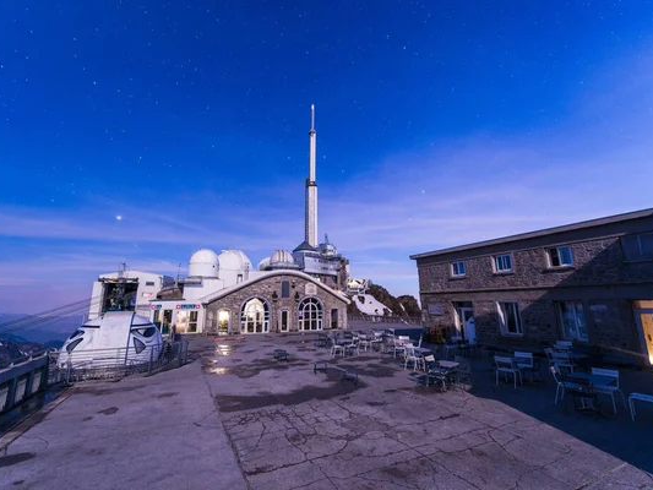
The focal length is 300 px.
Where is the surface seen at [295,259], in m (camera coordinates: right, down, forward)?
(-6.17, 2.85, 57.14)

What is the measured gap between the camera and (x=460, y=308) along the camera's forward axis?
20.5 m

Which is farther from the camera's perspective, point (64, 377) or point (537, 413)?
point (64, 377)

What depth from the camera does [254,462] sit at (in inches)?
215

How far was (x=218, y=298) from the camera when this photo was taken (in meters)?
27.7

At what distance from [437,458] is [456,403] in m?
3.57

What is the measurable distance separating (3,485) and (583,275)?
20.2 metres

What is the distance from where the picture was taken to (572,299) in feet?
48.6

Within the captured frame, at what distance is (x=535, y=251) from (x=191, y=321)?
28.1 m

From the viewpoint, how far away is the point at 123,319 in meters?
14.2

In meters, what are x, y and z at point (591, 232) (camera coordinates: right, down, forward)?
(12.22, -0.57, 14.41)

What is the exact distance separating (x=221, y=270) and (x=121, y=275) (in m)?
11.1

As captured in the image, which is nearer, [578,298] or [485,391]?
[485,391]

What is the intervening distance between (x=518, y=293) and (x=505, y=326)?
209cm

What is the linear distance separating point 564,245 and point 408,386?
11.4 meters

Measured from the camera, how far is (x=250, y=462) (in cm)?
546

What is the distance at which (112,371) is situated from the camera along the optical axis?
39.7 ft

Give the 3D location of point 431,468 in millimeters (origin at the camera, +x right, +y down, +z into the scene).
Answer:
(1826, 3941, 5303)

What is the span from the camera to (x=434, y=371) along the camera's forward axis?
10324mm

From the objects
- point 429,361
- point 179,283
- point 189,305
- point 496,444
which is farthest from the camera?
point 179,283

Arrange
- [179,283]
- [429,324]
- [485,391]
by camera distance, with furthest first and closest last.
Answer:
[179,283] > [429,324] > [485,391]

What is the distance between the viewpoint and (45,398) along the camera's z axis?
9.52 m

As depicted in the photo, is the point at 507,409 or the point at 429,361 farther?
the point at 429,361
